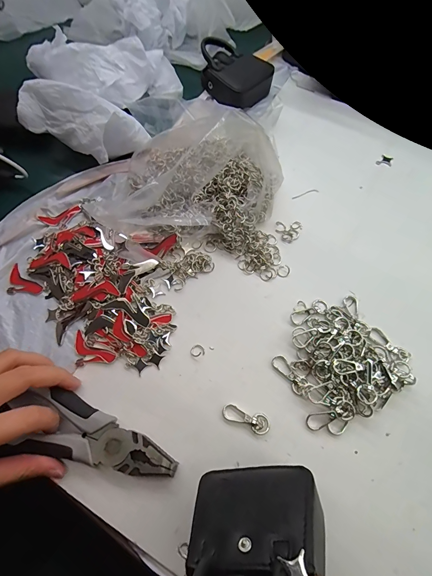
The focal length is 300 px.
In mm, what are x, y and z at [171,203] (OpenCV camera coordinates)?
(-48, -90, 322)

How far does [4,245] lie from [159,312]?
194 mm

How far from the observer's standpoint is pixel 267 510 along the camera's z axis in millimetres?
174

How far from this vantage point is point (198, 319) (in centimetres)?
29.0

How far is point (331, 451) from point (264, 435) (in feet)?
0.178

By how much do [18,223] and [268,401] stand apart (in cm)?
32.7

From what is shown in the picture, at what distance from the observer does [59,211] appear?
1.121 feet

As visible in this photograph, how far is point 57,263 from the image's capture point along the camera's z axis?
1.020ft

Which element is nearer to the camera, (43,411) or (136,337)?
(43,411)

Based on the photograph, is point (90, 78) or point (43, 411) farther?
point (90, 78)

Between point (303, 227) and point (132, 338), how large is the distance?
0.700 ft

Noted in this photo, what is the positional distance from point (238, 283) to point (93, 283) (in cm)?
14.5

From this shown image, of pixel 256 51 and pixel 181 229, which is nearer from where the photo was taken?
pixel 181 229

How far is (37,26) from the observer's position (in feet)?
1.610

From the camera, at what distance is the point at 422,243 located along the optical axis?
0.322 m

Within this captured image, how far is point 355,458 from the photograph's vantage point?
24.0cm

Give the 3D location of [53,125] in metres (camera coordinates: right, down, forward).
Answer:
(-0.191, -0.191, 0.352)

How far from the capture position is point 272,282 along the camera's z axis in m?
0.305

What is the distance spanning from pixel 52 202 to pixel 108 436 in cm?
26.2

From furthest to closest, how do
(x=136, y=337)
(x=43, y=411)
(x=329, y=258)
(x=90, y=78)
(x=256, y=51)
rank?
(x=256, y=51), (x=90, y=78), (x=329, y=258), (x=136, y=337), (x=43, y=411)

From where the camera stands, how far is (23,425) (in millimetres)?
209

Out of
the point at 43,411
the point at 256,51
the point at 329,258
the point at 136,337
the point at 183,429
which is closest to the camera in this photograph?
the point at 43,411

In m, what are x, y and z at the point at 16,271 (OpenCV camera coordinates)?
(-0.209, -0.017, 0.315)
